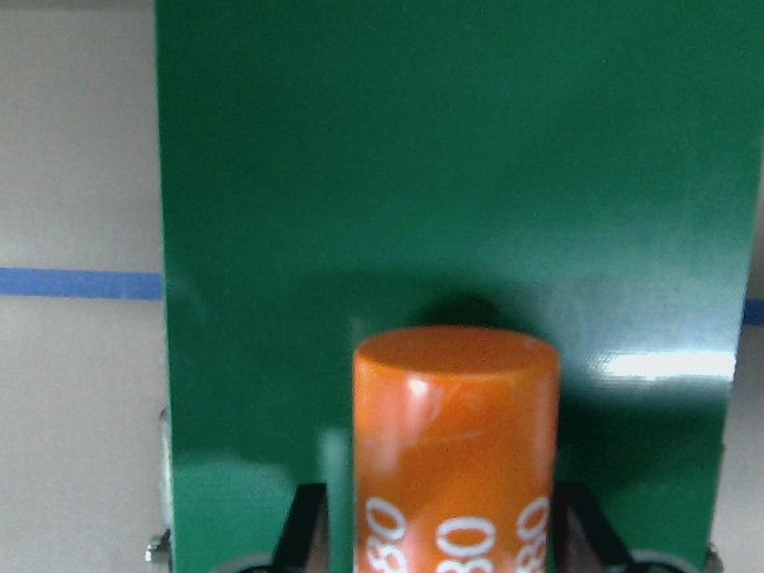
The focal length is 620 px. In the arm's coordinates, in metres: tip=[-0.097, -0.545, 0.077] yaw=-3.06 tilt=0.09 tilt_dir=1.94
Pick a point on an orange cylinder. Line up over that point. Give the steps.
Orange cylinder: at (455, 404)
Spot straight below the gripper: (446, 509)
Error right in the image: about -0.001 m
Error up in the image: about 0.039 m
Image right, in the arm's axes = (cos(yaw), sin(yaw)) = (cos(-3.06), sin(-3.06)) = (-0.997, -0.082)
Image up, in the arm's axes = (-sin(yaw), cos(yaw)) = (0.082, -0.997)
Move = error right * image right + error up * image up = -0.001 * (-0.997, -0.082) + 0.039 * (0.082, -0.997) = (0.004, -0.039) m
Goal = tip + move = (-0.097, -0.545) + (0.004, -0.039) = (-0.093, -0.584) m
Distance to move = sqrt(0.004^2 + (-0.039)^2) = 0.039 m
Already lined up (within 0.02 m)? 0.039 >= 0.02, so no
